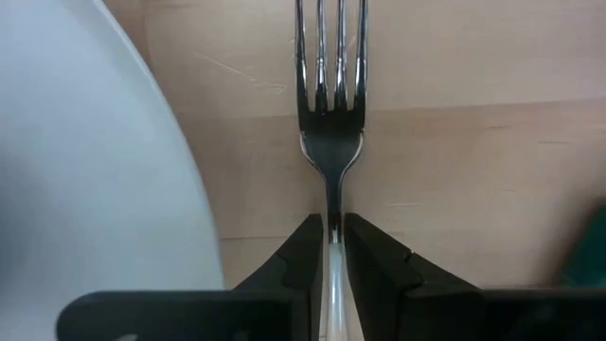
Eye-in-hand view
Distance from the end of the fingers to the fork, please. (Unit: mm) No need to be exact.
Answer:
approx. 34 millimetres
